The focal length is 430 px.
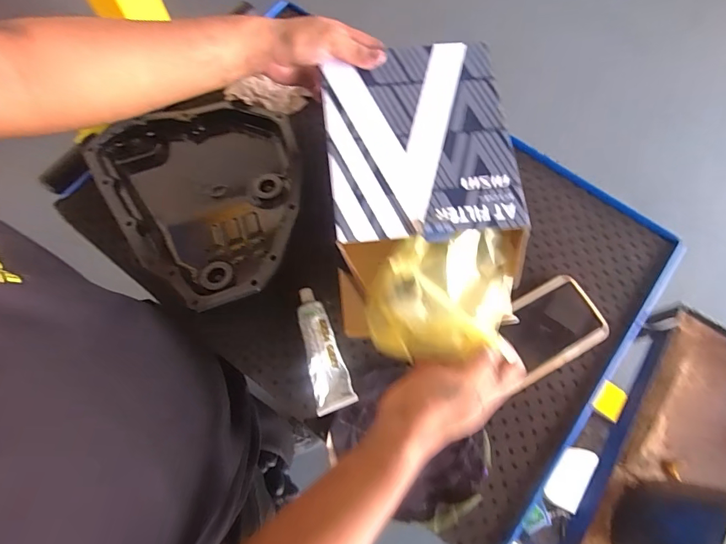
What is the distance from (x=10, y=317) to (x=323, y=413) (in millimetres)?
305

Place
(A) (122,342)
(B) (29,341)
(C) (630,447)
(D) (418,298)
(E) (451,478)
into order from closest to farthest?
1. (B) (29,341)
2. (A) (122,342)
3. (D) (418,298)
4. (E) (451,478)
5. (C) (630,447)

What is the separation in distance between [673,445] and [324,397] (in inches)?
20.91

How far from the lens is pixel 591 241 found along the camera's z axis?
55.6 centimetres

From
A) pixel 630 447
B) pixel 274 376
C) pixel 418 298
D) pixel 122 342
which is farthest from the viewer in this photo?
pixel 630 447

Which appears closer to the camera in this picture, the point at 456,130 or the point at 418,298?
the point at 418,298

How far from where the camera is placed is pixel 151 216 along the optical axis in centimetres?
53.4

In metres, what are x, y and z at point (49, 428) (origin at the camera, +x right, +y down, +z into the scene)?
(-0.162, 0.081, 0.224)

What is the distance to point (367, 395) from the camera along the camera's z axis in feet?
1.60

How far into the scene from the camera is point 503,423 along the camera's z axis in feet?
1.59

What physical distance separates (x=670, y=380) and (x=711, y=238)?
1598 mm

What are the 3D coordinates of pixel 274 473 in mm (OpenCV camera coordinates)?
(-122, 278, 594)

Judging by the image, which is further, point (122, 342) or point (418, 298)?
point (418, 298)

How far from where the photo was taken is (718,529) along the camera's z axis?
16.68 inches

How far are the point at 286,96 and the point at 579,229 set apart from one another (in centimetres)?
44.1

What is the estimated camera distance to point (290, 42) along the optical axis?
454 millimetres

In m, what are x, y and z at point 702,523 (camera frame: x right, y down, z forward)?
(0.349, 0.258, 0.444)

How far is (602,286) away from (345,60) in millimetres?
408

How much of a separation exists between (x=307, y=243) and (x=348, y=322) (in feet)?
0.40

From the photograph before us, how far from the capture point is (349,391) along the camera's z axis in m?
0.48

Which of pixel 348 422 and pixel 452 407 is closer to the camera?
pixel 452 407

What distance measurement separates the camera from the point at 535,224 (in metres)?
0.56

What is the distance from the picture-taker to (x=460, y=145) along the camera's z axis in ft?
1.53
